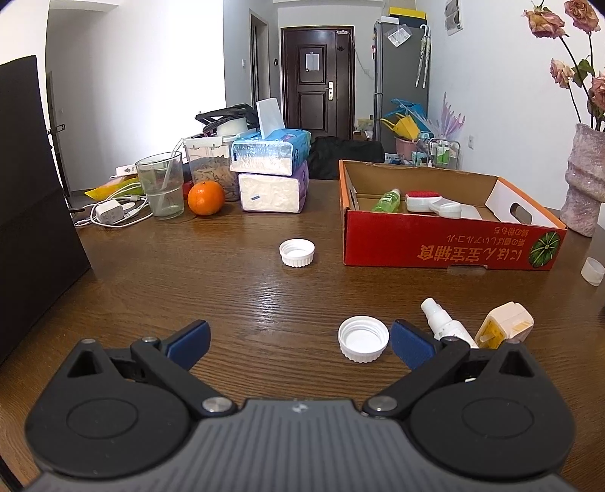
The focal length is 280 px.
Can you tell me whether the white cap at (363, 343) or the red cardboard box at (450, 250) is closer to the camera?
A: the white cap B: the red cardboard box
-> A
From the green bottle at (387, 200), how far is the red cardboard box at (450, 250)?
A: 0.032 meters B: 0.068 meters C: 0.147 meters
-> C
How much distance separates the camera from the small spray bottle at (446, 327)?
A: 0.093 meters B: 0.205 meters
-> B
Which is the far one, the green bottle at (387, 200) or the surface at (343, 149)?
A: the green bottle at (387, 200) B: the surface at (343, 149)
-> B
Give me the depth of the surface at (238, 291).
A: 0.172 meters B: 0.497 meters C: 0.292 meters D: 0.847 meters
-> C
Measure the white cap at (363, 343) to the small spray bottle at (446, 327), straight line.
A: 0.071 meters B: 0.051 meters
-> A
Which one is more in the foreground, the surface at (453, 426) or the brown wooden table at (235, 288)?
A: the brown wooden table at (235, 288) B: the surface at (453, 426)
-> B
